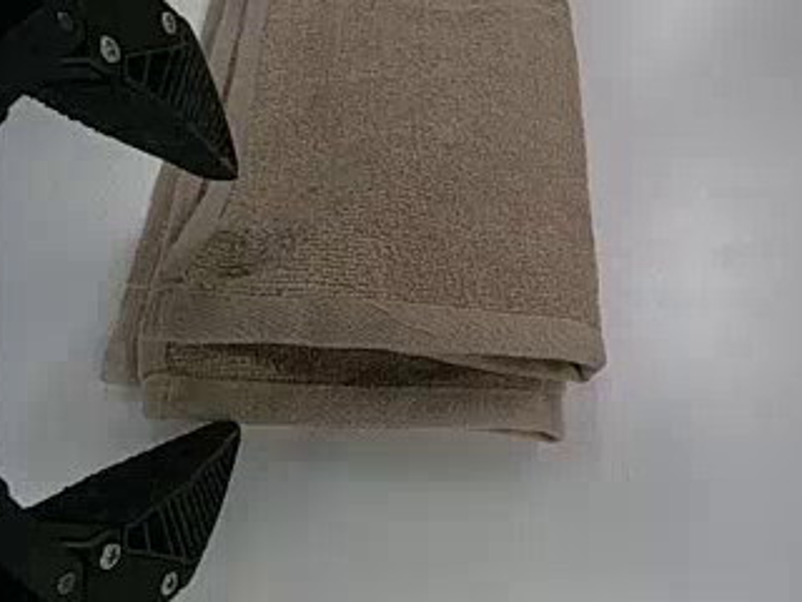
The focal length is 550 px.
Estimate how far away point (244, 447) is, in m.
0.19
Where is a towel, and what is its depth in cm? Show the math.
Position in the image: (362, 287)
Opposite edges: (146, 220), (590, 220)
Apparent size = 590 - 146 = 444 px
Actual size ~ 17.5 cm
Depth = focal length * actual size / apparent size = 550 * 17.5 / 444 = 21.7 cm
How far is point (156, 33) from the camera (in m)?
0.13
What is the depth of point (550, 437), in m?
0.20
